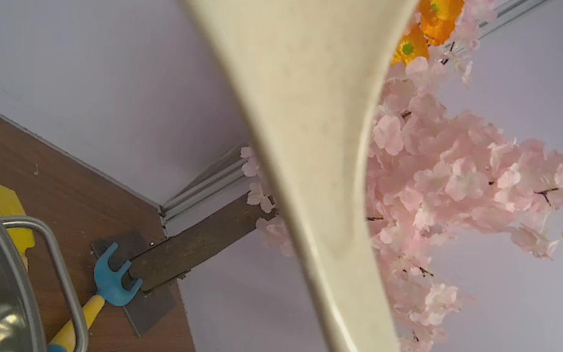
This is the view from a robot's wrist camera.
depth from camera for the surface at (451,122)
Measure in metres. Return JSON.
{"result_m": 0.429}
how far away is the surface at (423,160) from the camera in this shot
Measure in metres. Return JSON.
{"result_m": 0.431}
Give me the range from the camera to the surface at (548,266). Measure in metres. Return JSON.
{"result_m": 0.640}
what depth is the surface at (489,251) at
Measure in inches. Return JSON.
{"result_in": 26.5}
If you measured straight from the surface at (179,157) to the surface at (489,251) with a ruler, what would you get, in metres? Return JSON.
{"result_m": 0.566}
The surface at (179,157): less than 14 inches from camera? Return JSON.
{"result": false}
